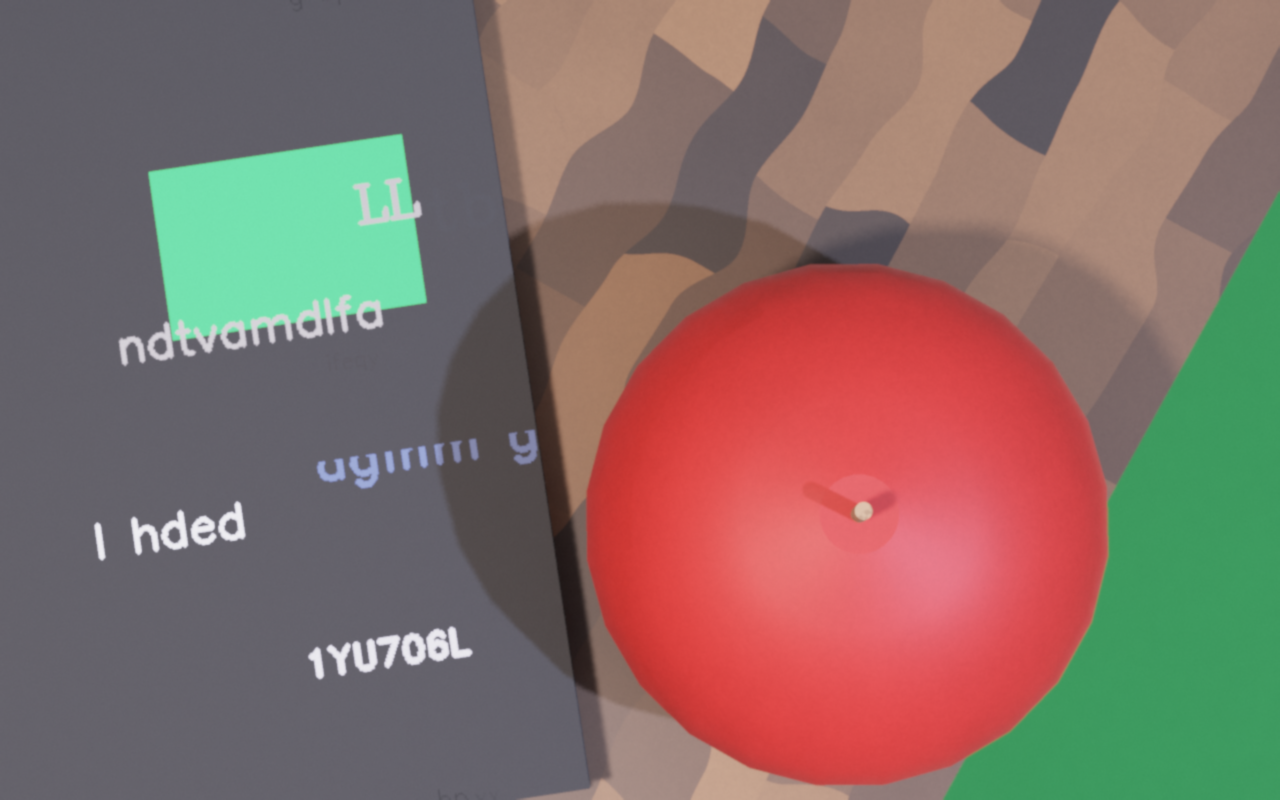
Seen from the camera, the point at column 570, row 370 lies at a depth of 62 cm.
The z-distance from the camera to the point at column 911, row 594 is 55 cm.
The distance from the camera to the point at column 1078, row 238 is 62 cm.
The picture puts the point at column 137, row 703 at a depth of 61 cm.
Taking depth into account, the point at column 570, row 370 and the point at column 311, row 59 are 7 cm apart.
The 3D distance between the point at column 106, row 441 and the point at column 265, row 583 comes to 3 cm.
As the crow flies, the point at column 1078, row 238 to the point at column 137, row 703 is 17 cm.
